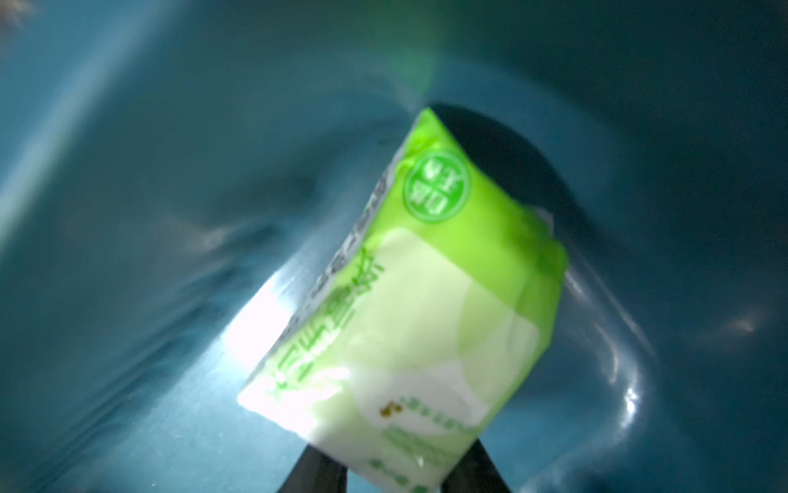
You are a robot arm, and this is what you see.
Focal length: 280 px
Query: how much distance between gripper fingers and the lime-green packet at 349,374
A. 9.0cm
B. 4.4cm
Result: B
